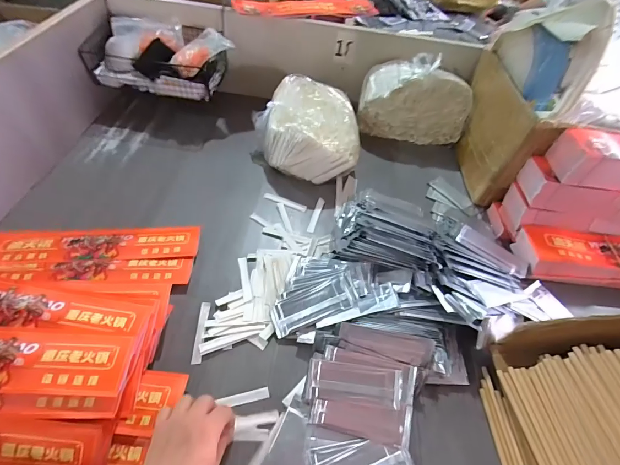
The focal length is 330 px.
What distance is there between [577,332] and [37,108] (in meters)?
0.925

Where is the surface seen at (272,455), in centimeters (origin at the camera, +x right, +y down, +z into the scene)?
(-4.6, 27.2, 40.7)

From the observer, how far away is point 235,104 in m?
0.824

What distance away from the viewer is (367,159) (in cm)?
80.0

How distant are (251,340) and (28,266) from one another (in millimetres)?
367

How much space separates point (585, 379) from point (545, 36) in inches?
21.78

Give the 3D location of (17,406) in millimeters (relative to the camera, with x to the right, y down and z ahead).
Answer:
(-330, 197, 377)

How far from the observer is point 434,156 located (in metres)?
0.835

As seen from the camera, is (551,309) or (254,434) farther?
(551,309)

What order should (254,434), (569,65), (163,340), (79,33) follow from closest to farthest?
1. (254,434)
2. (163,340)
3. (569,65)
4. (79,33)

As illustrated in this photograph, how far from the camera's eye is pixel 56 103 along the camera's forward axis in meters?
0.630

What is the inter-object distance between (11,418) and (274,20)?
79.8 centimetres

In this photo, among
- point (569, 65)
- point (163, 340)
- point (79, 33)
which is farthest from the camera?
point (79, 33)

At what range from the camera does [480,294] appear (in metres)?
0.493

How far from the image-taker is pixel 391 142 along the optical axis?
33.57 inches

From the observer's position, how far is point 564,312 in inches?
22.48

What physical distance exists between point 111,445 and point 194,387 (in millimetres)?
103

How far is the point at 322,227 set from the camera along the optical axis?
642 mm

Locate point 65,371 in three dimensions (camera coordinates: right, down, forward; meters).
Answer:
(-0.284, 0.161, 0.388)

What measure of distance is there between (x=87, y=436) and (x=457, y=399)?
465mm

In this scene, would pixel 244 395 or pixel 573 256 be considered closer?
pixel 244 395

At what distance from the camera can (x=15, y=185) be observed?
0.597m

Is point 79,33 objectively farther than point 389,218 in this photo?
Yes
